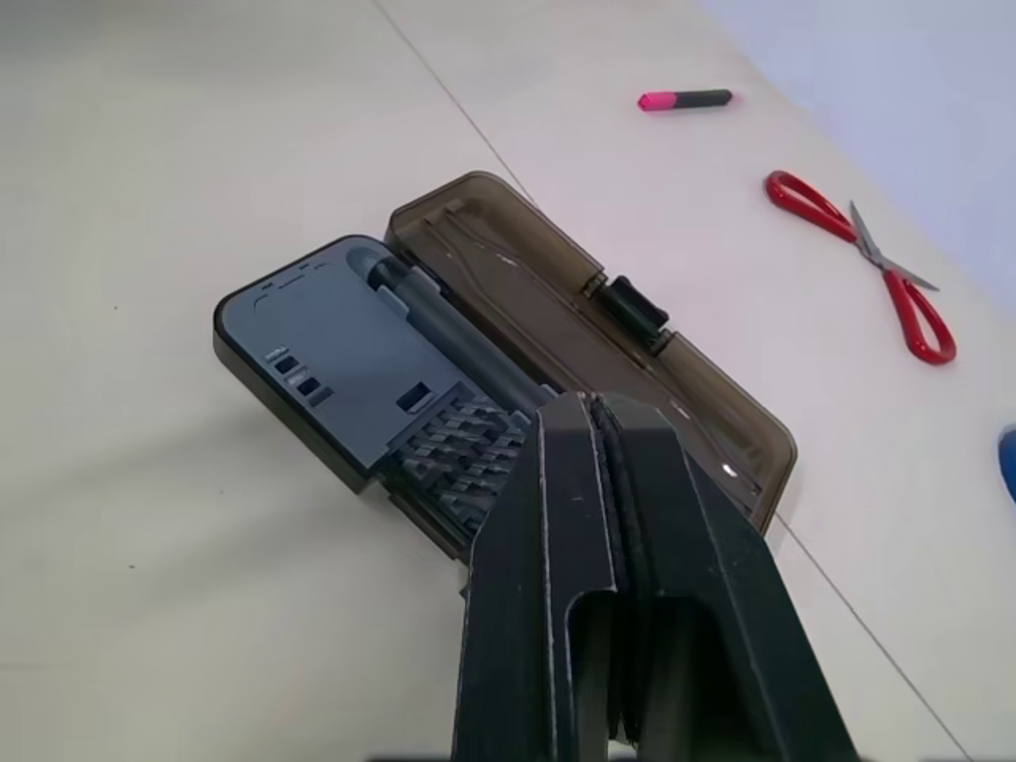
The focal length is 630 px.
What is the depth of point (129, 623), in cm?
16.0
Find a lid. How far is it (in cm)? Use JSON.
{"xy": [580, 332], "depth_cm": 28.9}
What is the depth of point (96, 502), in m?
0.17
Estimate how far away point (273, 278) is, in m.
0.22
